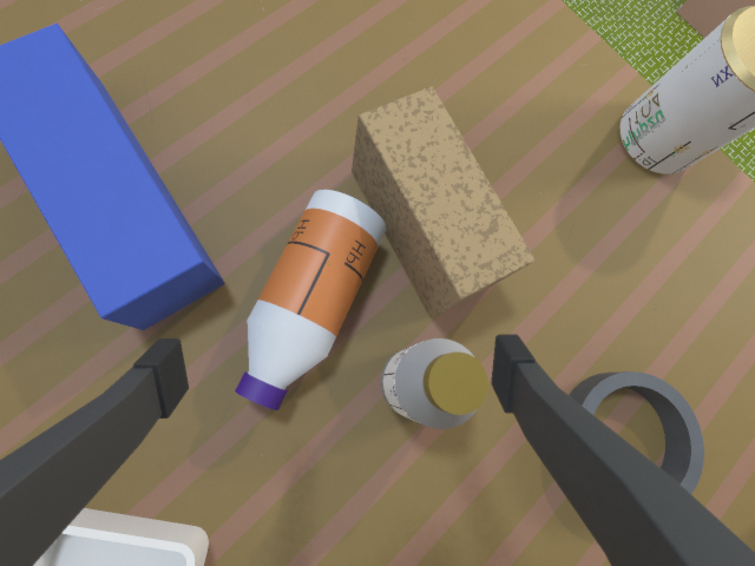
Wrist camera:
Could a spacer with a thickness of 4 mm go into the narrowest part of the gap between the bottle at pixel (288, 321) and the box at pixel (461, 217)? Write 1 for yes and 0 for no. 1
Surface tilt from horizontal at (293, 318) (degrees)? 2°
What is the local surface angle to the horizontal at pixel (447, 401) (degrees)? 1°
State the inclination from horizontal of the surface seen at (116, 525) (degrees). 90°
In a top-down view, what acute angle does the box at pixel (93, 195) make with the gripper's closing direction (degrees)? 57°
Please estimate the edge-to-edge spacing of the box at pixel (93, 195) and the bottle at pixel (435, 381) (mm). 131 mm
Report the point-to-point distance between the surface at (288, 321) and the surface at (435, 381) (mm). 99 mm
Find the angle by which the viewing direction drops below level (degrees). 76°
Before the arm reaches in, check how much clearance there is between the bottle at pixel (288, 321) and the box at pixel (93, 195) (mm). 33 mm
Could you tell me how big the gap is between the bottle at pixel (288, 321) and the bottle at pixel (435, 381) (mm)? 40 mm
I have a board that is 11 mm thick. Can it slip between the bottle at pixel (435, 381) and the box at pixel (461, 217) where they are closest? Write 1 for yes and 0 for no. 1
